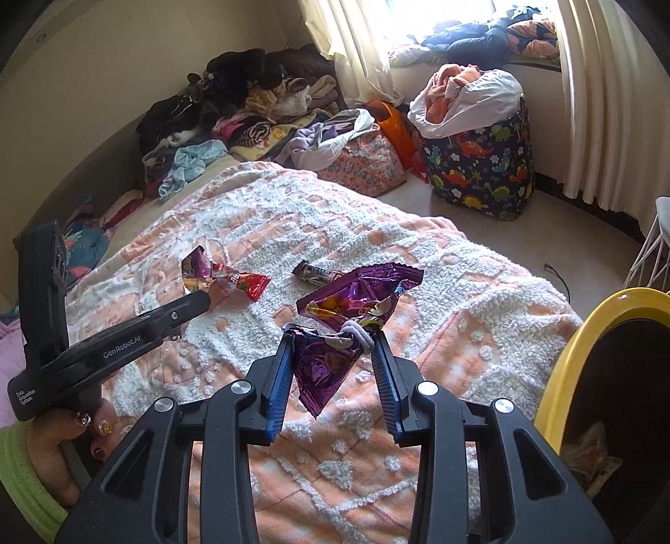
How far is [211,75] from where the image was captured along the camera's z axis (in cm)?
115.2

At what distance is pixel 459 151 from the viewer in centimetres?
83.2

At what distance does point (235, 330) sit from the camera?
246 mm

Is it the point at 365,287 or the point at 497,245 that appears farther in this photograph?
the point at 497,245

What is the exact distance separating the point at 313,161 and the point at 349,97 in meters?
0.658

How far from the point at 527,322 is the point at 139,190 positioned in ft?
7.162

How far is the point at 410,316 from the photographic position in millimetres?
202

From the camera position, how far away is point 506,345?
16.0cm

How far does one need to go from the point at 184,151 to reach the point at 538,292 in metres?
1.546

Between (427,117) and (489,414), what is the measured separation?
104.1 cm

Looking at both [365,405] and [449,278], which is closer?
[365,405]

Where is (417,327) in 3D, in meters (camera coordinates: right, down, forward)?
(0.064, 0.043, 0.194)

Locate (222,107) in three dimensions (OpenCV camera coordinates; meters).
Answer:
(-0.678, -0.998, 1.241)

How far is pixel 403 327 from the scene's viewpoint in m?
0.197

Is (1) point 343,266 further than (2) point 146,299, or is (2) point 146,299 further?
(2) point 146,299

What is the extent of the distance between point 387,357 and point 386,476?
0.328ft

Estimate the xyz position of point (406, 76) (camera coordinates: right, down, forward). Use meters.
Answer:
(0.431, -1.172, 1.202)

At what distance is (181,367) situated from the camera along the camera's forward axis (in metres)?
0.219

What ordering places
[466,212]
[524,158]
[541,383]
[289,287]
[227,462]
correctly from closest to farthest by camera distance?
[227,462] → [541,383] → [289,287] → [524,158] → [466,212]

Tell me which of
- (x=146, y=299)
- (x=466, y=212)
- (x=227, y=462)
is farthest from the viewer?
(x=466, y=212)

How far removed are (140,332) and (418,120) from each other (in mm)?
1046

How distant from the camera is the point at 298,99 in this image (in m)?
1.332

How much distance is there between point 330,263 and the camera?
0.271 meters
